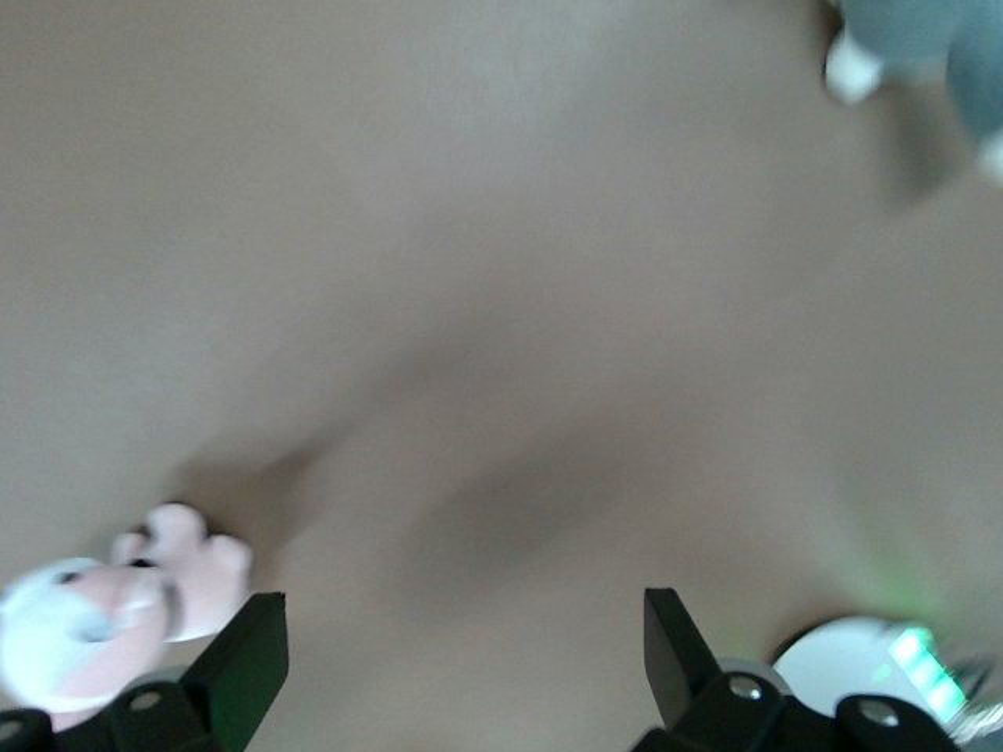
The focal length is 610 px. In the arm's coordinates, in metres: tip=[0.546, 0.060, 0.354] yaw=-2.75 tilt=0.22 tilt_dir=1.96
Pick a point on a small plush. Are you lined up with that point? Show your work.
Small plush: at (88, 625)
Going straight down, the gripper lands at: (487, 306)
Error right in the image ≈ -0.279 m
Error up in the image ≈ -0.188 m
Image right, in the arm's axes = (cos(yaw), sin(yaw)) = (cos(-2.75), sin(-2.75)) = (-0.924, -0.382)
Image up, in the arm's axes = (-sin(yaw), cos(yaw)) = (0.382, -0.924)
Move = error right · image right + error up · image up = -0.279 · (-0.924, -0.382) + (-0.188) · (0.382, -0.924) = (0.186, 0.280) m
New position = tip + move = (0.546, 0.060) + (0.186, 0.280) = (0.732, 0.340) m
Length of the move = √(0.186² + 0.280²) = 0.336 m
Lined up (within 0.02 m)? 0.336 ≥ 0.02, so no
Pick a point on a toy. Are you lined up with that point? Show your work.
Toy: at (894, 39)
Going straight down, the gripper lands at: (487, 306)
Error right in the image ≈ 0.270 m
Error up in the image ≈ 0.187 m
Image right, in the arm's axes = (cos(yaw), sin(yaw)) = (cos(-2.75), sin(-2.75)) = (-0.924, -0.382)
Image up, in the arm's axes = (-sin(yaw), cos(yaw)) = (0.382, -0.924)
Move = error right · image right + error up · image up = 0.270 · (-0.924, -0.382) + 0.187 · (0.382, -0.924) = (-0.178, -0.276) m
New position = tip + move = (0.546, 0.060) + (-0.178, -0.276) = (0.368, -0.216) m
Length of the move = √((-0.178)² + (-0.276)²) = 0.328 m
Lined up (within 0.02 m)? 0.328 ≥ 0.02, so no
